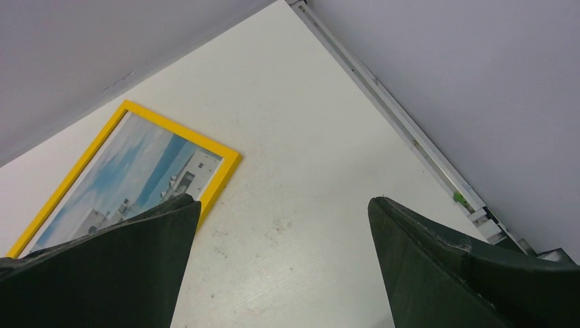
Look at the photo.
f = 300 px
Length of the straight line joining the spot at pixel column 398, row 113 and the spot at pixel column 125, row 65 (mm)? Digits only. 624
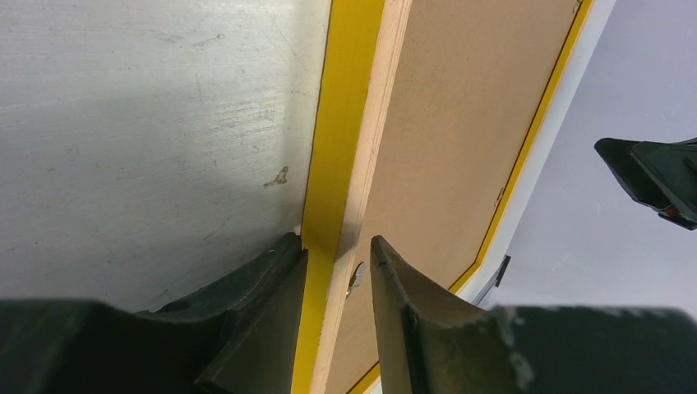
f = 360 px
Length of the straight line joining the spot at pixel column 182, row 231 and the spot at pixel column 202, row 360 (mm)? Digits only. 60
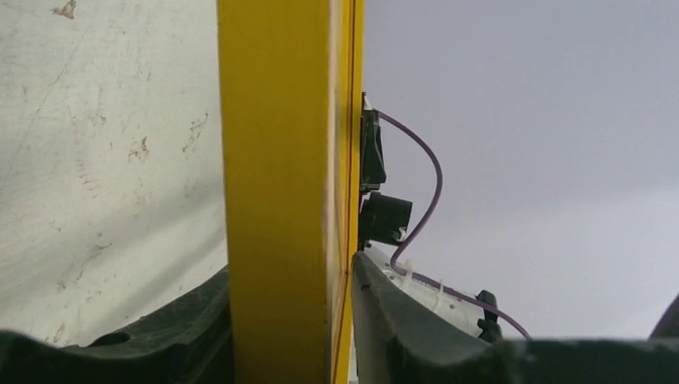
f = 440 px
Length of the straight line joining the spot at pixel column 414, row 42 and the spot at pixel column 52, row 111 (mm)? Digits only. 728
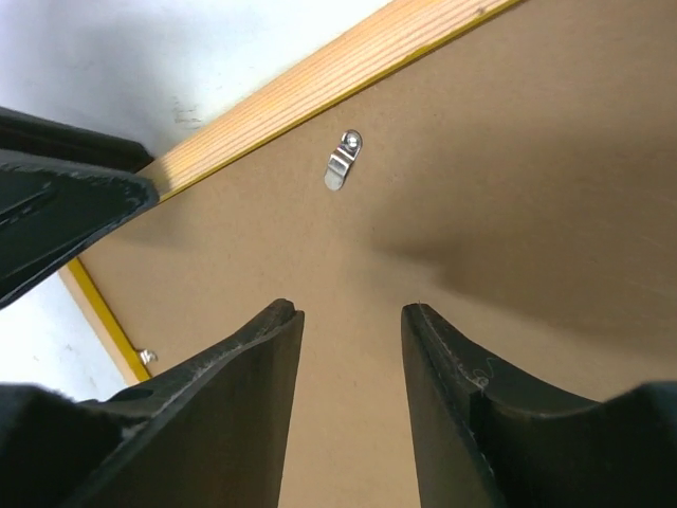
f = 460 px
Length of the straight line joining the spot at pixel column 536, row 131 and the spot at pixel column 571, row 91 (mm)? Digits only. 14
